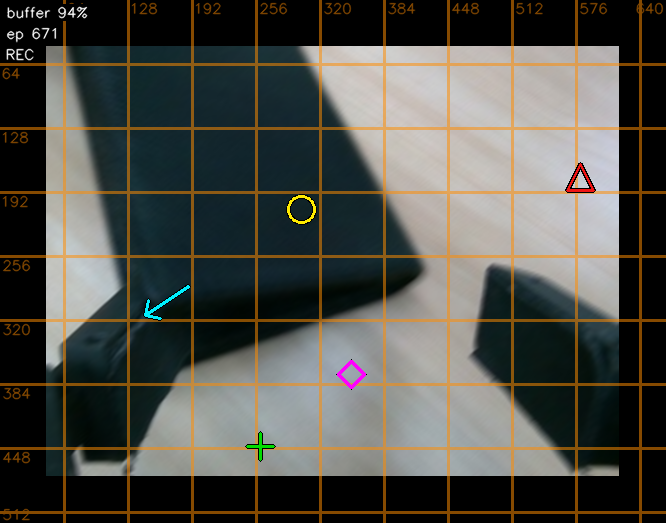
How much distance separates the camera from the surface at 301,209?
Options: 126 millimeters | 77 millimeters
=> 126 millimeters
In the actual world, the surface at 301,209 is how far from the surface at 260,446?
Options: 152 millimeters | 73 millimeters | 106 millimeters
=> 73 millimeters
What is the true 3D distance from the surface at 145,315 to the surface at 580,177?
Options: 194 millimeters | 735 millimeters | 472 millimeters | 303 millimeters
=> 194 millimeters
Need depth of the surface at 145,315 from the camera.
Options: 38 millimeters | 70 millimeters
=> 70 millimeters
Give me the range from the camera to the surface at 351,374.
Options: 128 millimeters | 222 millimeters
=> 128 millimeters
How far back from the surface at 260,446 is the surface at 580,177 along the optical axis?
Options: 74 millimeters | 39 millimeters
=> 74 millimeters
